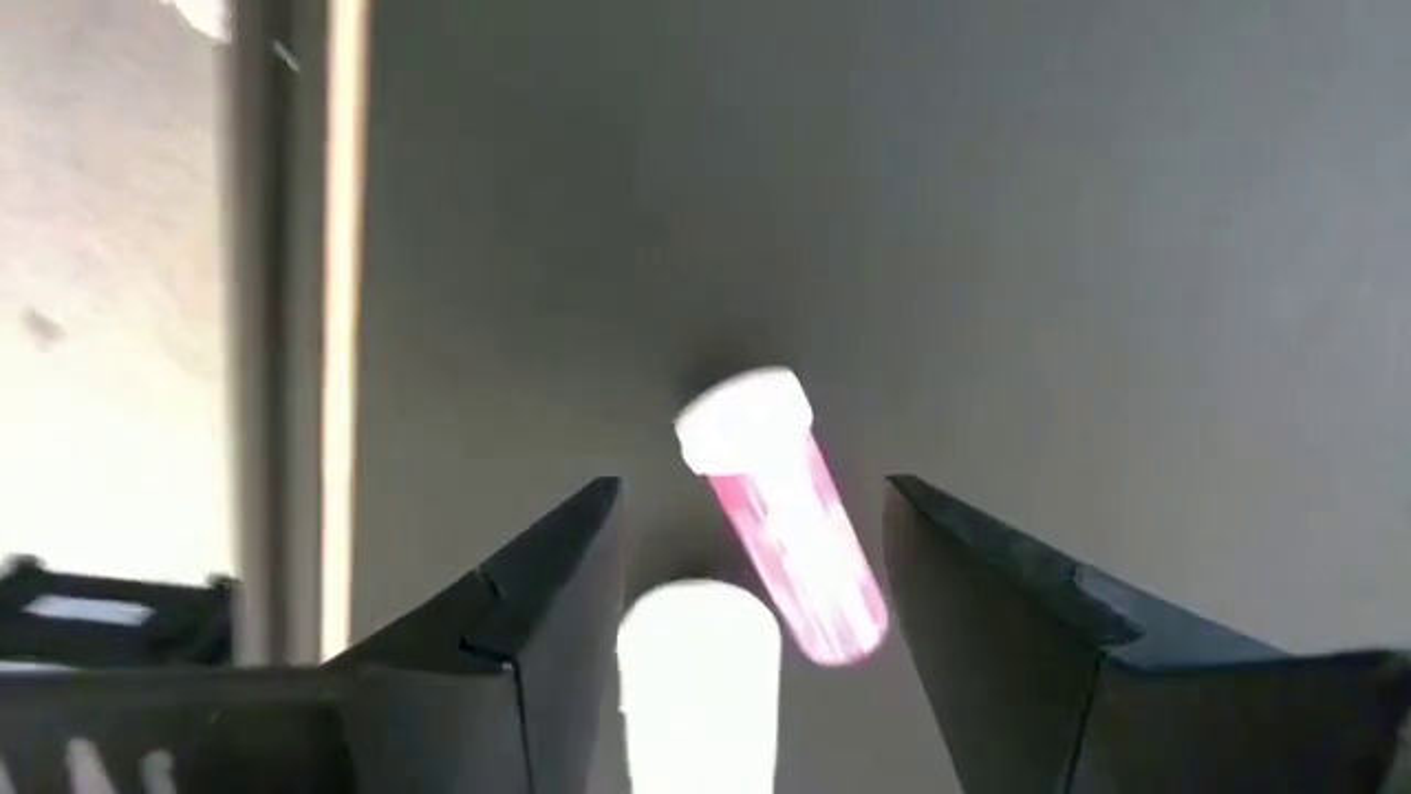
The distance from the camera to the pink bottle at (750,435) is 140 mm.
